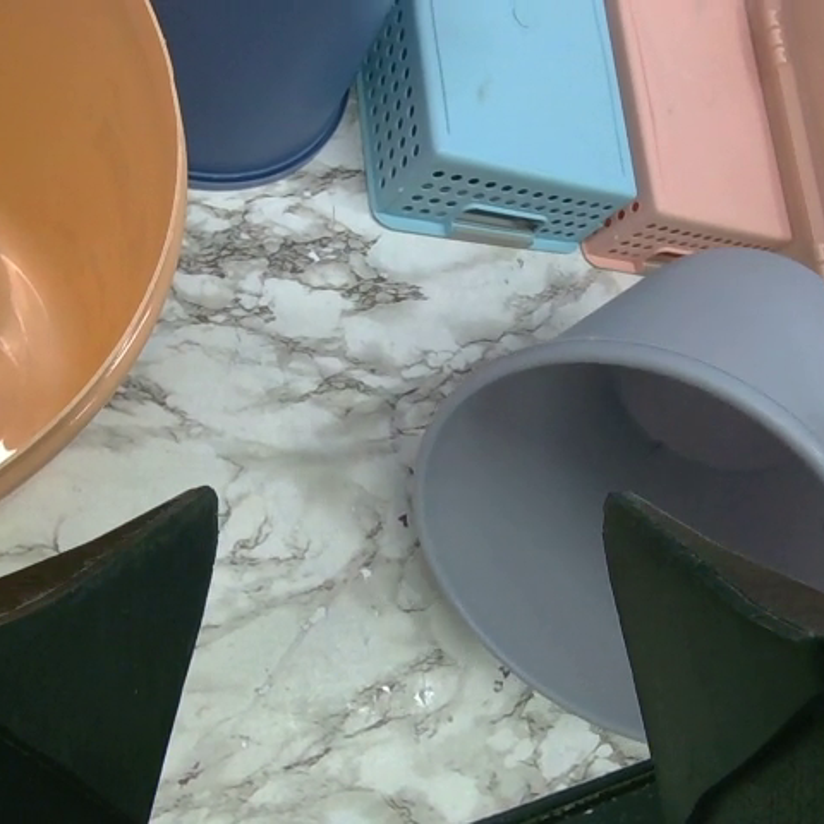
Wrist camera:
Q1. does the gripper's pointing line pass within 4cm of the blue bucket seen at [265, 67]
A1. No

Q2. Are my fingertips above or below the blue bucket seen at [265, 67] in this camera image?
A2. Below

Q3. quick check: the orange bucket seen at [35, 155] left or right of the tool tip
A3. Left

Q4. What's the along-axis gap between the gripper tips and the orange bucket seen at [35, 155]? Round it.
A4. ~20cm

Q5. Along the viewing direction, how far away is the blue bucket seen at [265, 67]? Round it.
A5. ~36cm

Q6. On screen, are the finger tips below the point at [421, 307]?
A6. Yes

